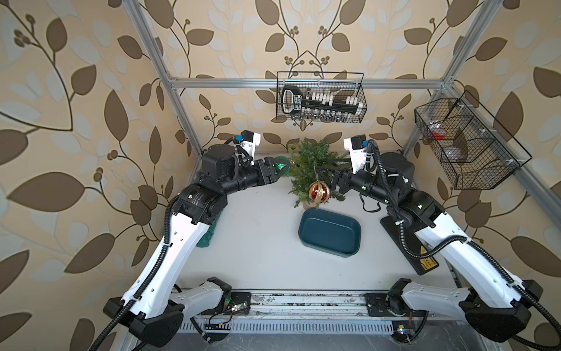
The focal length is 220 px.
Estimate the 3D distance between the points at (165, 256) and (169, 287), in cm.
6.1
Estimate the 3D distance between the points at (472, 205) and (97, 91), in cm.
130.6
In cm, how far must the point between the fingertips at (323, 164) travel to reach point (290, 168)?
10.3
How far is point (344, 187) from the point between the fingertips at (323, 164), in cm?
10.9
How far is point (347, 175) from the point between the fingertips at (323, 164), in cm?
11.4
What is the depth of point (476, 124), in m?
0.758
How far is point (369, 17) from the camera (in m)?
0.770
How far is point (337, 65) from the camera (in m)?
0.890
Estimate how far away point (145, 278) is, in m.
0.386
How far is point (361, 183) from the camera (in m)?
0.531
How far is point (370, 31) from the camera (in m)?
0.802
